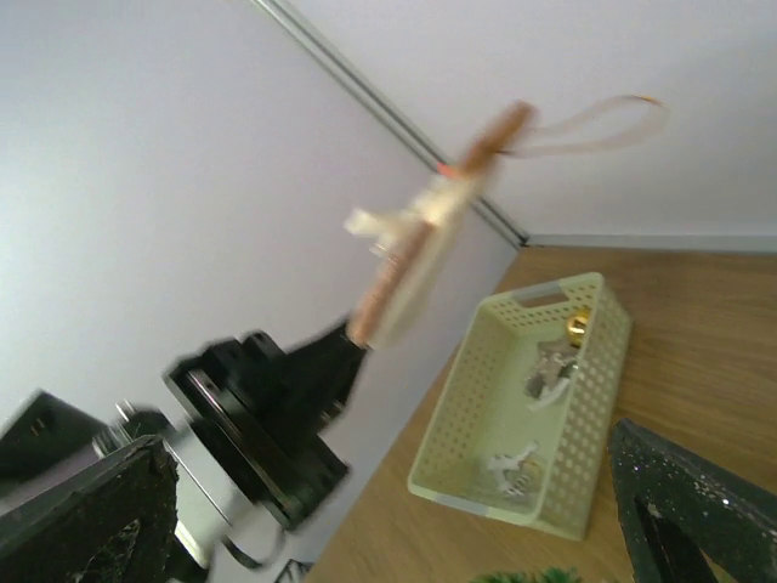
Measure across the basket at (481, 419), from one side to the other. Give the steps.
True size ≈ 21.2 cm
Opposite edges: (451, 371), (611, 413)
Size in the image = √((611 - 451)² + (413 - 371)²) = 165 px
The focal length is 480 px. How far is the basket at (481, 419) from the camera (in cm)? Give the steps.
Depth = focal length · true size / size in the image = 480 · 21.2 / 165 = 61.7 cm
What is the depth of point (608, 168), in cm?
59.0
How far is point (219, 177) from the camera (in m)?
0.72
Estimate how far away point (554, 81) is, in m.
0.51
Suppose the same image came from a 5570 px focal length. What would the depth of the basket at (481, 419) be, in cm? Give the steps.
Depth = focal length · true size / size in the image = 5570 · 21.2 / 165 = 715.7 cm
